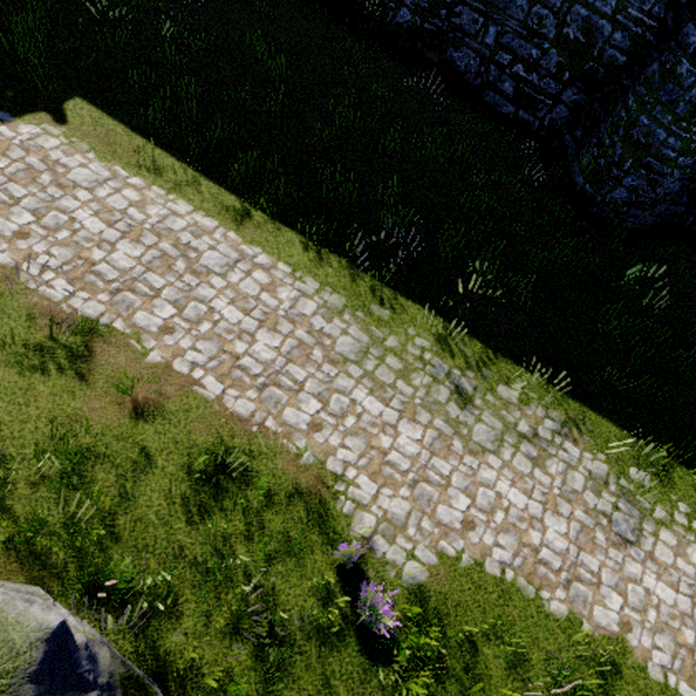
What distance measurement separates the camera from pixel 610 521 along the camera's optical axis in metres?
8.42

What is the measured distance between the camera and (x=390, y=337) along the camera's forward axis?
9.52m

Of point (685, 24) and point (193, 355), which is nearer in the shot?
point (193, 355)

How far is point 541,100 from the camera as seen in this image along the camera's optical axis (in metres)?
14.6

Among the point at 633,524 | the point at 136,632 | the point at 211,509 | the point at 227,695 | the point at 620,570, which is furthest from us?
the point at 633,524

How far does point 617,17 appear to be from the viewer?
12622 millimetres

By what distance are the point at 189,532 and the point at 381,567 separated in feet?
8.53

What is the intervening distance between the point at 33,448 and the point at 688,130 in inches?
547

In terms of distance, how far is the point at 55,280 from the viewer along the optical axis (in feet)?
28.2

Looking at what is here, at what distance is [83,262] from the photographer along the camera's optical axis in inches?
317

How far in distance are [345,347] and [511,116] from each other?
33.0 ft

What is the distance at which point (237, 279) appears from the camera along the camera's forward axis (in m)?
9.44

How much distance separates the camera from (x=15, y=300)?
8.21 meters

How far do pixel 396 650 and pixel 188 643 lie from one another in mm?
2575

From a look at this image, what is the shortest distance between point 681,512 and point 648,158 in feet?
26.8

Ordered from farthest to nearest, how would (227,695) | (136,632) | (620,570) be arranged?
(620,570) → (227,695) → (136,632)

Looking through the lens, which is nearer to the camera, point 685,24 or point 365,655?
point 365,655

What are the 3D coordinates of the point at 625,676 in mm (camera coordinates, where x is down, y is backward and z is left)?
(4693, -6923, -3957)

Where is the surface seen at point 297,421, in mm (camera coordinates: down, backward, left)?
(1169, -8141, 749)

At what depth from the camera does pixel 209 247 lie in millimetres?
9705

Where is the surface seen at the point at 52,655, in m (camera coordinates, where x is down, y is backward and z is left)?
(2.71, -4.62, 2.58)

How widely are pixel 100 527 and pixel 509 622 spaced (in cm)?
554

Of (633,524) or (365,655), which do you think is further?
(633,524)
